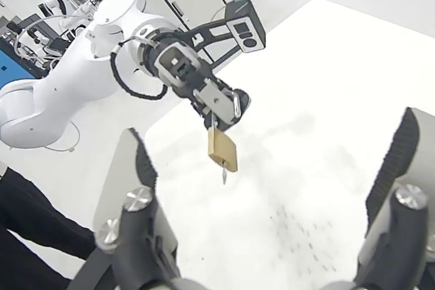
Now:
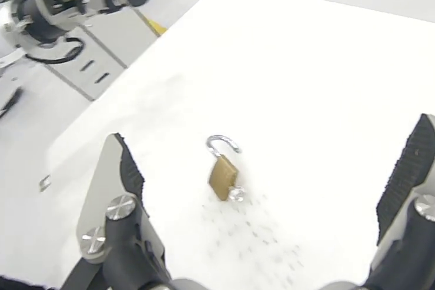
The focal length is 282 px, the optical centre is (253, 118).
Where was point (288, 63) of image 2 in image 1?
[368, 95]
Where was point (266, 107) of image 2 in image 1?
[339, 135]
